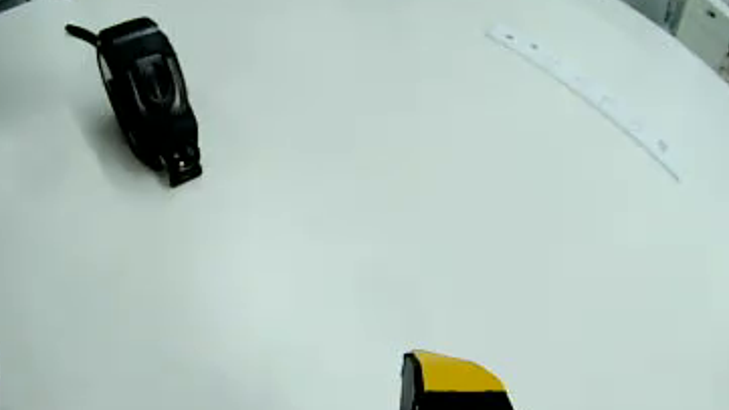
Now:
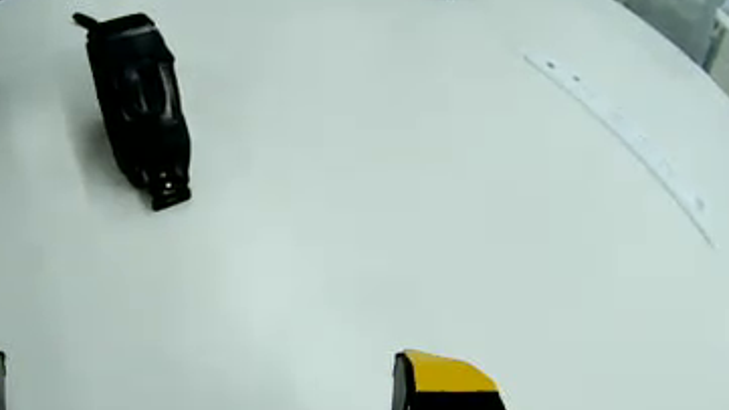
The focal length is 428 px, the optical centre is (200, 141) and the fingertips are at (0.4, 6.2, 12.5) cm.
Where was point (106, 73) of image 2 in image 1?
[119, 71]
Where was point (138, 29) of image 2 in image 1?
[143, 31]
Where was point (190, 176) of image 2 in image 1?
[199, 155]
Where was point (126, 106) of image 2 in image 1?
[142, 96]
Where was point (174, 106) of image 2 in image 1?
[182, 95]
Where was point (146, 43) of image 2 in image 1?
[154, 41]
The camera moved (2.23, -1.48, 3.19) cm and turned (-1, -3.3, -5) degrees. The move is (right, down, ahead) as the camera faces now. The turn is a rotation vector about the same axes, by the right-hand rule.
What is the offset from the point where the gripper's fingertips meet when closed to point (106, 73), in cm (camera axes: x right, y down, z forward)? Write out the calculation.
Match in image 1: (119, 71)
Lens distortion: small
Without the rotation = (119, 71) rotated by (1, 3.3, 5) degrees = (151, 58)
Shift in x = 151 - 106 = 45 px
Pixels from centre = 151 - 200 = -49 px
Depth = (focal length * move right - pixels from centre * move ahead) / shift = (428 * 2.23 - (-49) * 3.19) / 45 = (954.44 - (-156.31)) / 45 = 1110.75 / 45 = 24.7 cm
Right of the camera ≈ -5.6 cm
Down from the camera ≈ -4.0 cm
From the fingertips = (right, down, depth) - fingertips = (-5.6, -4.0, 24.7) - (0.4, 6.2, 12.5) = (-6.0, -10.2, 12.2) cm
Would closing now pinch that exact spot? no
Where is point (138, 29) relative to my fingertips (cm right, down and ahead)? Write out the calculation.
Match in image 1: (143, 31)
Lens distortion: small
Without the rotation = (143, 31) rotated by (1, 3.3, 5) degrees = (178, 20)
Shift in x = 178 - 138 = 40 px
Pixels from centre = 178 - 200 = -22 px
Depth = (focal length * move right - pixels from centre * move ahead) / shift = (428 * 2.23 - (-22) * 3.19) / 40 = (954.44 - (-70.18)) / 40 = 1024.62 / 40 = 25.6 cm
Right of the camera ≈ -3.8 cm
Down from the camera ≈ -6.9 cm
From the fingertips = (right, down, depth) - fingertips = (-3.8, -6.9, 25.6) - (0.4, 6.2, 12.5) = (-4.2, -13.1, 13.1) cm
Would closing now pinch that exact spot? no
